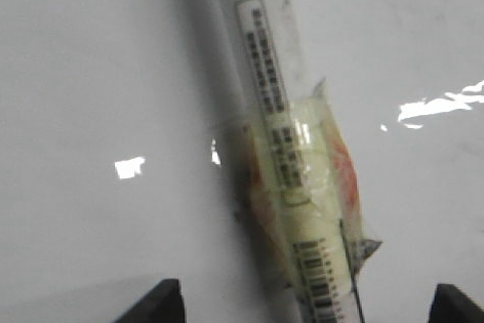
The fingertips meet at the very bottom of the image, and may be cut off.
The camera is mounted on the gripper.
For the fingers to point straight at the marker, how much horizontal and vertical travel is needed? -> Left by 0 cm, up by 3 cm
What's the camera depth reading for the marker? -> About 11 cm
